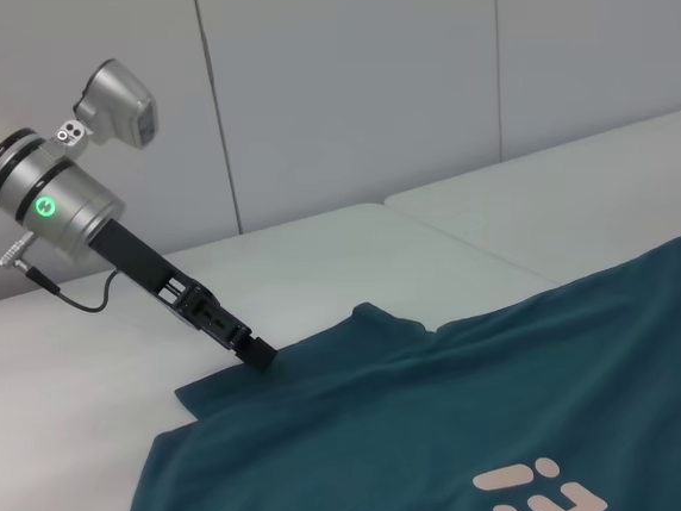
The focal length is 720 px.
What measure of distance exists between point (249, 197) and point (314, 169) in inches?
3.63

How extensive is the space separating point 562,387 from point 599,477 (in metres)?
0.091

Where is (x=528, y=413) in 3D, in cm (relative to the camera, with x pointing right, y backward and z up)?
(11.9, -46.1, -10.1)

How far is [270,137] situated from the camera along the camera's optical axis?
0.892m

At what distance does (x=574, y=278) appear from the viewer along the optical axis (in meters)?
0.644

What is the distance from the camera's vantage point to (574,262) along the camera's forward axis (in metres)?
0.675

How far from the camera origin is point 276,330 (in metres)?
0.635

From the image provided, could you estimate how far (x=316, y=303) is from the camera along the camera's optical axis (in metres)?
0.676

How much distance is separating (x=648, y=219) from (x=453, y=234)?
7.79 inches

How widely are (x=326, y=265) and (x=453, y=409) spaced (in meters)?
0.312

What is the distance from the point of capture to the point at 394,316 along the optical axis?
2.062 ft

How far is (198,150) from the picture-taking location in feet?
2.828

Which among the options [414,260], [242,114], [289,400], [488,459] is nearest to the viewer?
[488,459]

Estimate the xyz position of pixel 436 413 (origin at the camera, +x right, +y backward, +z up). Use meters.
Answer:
(0.063, -0.472, -0.103)

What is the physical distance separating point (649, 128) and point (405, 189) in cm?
38.7

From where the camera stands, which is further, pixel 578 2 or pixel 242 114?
pixel 578 2

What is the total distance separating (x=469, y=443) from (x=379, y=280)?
0.280 meters

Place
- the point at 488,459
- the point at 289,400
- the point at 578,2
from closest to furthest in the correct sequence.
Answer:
the point at 488,459, the point at 289,400, the point at 578,2

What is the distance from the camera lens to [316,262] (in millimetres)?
771

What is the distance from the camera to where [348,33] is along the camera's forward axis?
883 millimetres

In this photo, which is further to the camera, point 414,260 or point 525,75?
point 525,75

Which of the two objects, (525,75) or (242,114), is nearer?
(242,114)

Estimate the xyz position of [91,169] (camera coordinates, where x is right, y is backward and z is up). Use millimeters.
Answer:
(-283, -824, 97)
